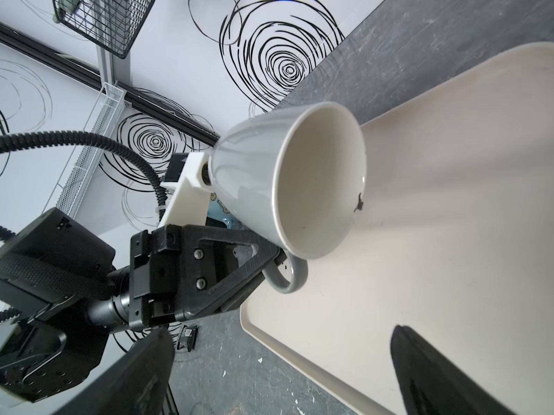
Checking point column 458, row 377 against the tray seen at column 460, row 251, the farther from the camera turns out to be the tray seen at column 460, row 251.
In this image, the depth of point column 195, row 138 is roughly 886 mm.
Between point column 482, row 375 and point column 402, row 354, the lens is nearest to point column 402, row 354.
The depth of point column 168, row 311 is 172 mm.
